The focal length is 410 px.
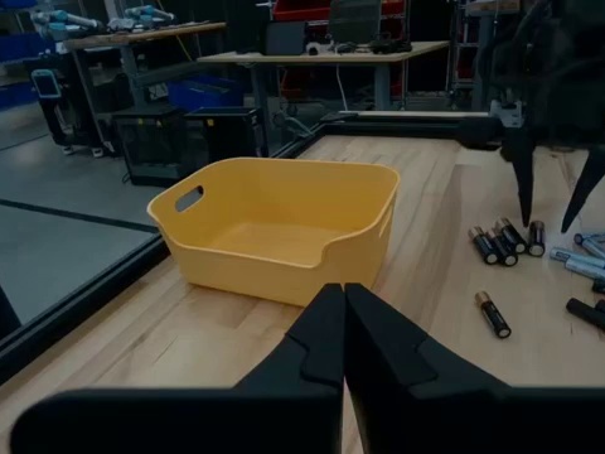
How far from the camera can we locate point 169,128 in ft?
8.36

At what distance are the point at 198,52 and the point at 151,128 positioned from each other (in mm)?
1408

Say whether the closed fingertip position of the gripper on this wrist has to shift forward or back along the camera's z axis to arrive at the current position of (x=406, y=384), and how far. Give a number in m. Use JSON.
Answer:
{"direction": "back", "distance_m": 0.051}

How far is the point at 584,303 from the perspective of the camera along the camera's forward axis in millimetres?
308

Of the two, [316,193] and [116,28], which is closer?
[316,193]

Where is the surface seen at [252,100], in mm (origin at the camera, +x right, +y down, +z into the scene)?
(-434, -1100, 3557)

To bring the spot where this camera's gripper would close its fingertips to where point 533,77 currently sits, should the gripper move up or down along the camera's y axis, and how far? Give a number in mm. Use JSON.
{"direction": "up", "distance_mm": 144}

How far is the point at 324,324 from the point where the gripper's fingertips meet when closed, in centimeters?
3.2

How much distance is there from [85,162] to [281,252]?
3470mm

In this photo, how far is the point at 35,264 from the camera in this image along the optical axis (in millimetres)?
1928

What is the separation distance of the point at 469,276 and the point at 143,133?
8.697 ft

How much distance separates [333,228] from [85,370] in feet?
0.83

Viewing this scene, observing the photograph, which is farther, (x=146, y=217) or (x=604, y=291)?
(x=146, y=217)

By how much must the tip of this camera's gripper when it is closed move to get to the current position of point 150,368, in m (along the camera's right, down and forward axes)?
(-0.119, 0.081, 0.180)

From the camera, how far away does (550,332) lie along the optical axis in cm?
28.6

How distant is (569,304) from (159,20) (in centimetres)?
408.9

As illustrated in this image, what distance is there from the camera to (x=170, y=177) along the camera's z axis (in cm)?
270.3

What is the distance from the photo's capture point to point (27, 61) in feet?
11.09

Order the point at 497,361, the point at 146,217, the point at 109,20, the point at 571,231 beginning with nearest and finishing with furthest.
the point at 497,361 → the point at 571,231 → the point at 146,217 → the point at 109,20

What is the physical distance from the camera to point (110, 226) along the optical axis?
2224mm

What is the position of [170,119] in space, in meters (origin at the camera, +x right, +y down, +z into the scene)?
(-0.820, -0.670, 2.540)

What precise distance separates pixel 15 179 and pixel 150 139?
4.298 ft

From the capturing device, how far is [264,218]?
0.45 metres

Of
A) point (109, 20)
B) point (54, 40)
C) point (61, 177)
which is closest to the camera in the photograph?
point (61, 177)

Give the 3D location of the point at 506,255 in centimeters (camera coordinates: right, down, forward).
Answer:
(17.8, 2.5, 35.5)

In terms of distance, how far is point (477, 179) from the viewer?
1.729 feet

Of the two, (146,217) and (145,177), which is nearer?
(146,217)
